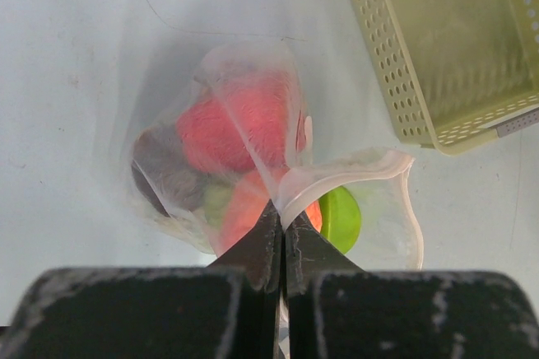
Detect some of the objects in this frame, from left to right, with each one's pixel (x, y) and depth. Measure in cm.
dark brown object: [160, 169], 27.6 cm
red toy: [252, 109], 23.6 cm

